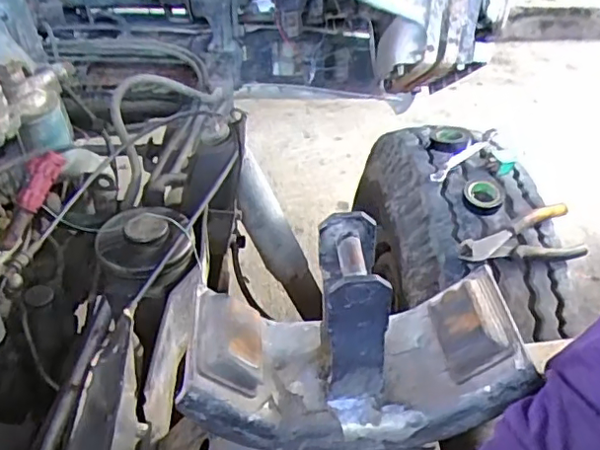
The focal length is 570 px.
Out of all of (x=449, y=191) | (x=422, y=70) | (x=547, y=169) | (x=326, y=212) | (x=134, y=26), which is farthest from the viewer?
(x=547, y=169)

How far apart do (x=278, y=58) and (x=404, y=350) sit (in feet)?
3.894

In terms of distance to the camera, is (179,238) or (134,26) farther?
(134,26)

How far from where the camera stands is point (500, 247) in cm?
66.7

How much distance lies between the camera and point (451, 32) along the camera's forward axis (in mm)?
1007

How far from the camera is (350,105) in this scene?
1.835m

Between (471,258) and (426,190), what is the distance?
12.2 centimetres

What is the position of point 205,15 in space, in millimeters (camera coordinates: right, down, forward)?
(-200, -445, 1217)

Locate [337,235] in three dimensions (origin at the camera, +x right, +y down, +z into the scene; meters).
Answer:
(0.023, 0.006, 0.353)

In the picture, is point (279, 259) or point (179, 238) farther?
point (279, 259)

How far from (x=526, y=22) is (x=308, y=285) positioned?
1.987 metres

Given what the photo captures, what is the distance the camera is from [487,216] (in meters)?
0.699

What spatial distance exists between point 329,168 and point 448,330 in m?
1.455

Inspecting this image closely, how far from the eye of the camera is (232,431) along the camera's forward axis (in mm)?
354

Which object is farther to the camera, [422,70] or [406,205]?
[422,70]

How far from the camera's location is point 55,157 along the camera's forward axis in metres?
0.616

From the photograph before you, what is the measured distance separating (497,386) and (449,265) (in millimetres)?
344

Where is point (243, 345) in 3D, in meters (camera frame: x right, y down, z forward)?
(-0.036, 0.076, 0.361)

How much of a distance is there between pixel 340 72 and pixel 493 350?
3.727 ft

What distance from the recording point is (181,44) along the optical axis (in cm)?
124.3

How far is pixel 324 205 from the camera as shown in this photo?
1734mm

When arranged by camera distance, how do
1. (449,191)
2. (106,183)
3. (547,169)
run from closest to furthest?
(449,191) → (106,183) → (547,169)

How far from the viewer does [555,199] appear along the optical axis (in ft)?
6.650
